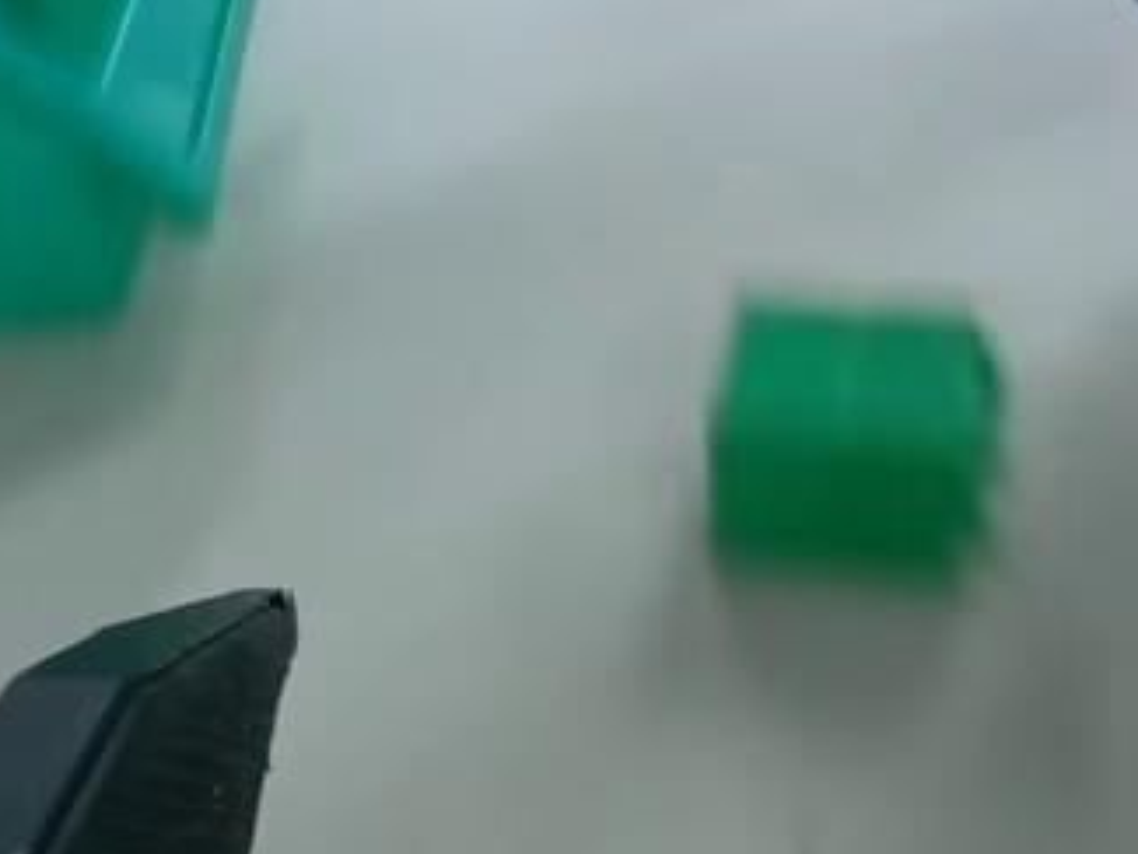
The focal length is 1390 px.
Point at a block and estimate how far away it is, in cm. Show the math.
Pixel: (852, 432)
Endpoints: (708, 427), (998, 449)
Apparent size = √((998 − 708)² + (449 − 427)²) = 291 px
Real size ≈ 4.1 cm
Depth = focal length × real size ÷ apparent size = 1390 × 4.1 ÷ 291 = 19.6 cm
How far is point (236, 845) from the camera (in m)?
0.089
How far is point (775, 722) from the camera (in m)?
0.197
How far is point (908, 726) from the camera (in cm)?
19.4
